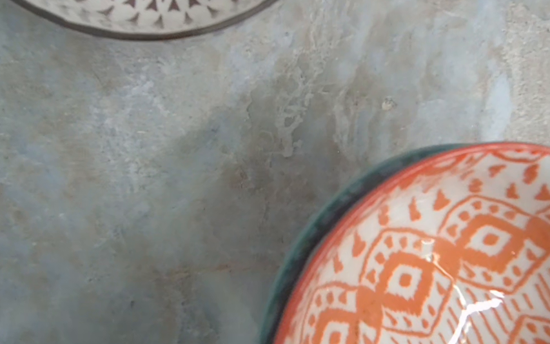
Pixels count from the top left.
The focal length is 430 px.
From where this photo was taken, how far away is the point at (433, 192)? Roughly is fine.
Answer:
About 134 mm.
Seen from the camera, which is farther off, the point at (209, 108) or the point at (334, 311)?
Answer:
The point at (209, 108).
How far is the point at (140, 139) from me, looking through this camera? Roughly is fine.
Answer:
About 160 mm.
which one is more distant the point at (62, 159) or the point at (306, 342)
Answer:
The point at (62, 159).
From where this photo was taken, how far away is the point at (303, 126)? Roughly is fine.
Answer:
About 171 mm.
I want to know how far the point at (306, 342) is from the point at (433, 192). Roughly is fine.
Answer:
About 57 mm.
